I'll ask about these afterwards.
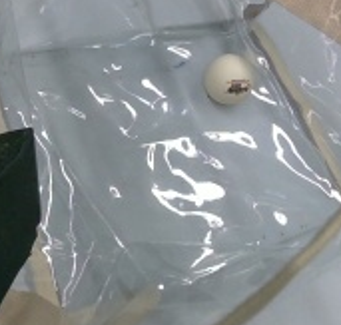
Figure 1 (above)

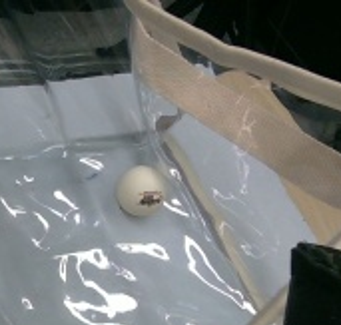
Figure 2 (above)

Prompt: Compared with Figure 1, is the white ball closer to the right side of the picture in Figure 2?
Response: No.

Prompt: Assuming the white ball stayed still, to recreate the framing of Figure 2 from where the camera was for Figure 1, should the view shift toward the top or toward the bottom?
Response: Toward the top.

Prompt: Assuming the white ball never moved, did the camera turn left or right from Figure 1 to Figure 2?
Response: Right.

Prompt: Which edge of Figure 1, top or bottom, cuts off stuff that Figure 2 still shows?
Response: Top.

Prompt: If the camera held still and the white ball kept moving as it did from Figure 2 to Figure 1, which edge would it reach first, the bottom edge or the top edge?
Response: The top edge.

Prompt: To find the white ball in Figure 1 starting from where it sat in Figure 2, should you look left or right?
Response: Right.

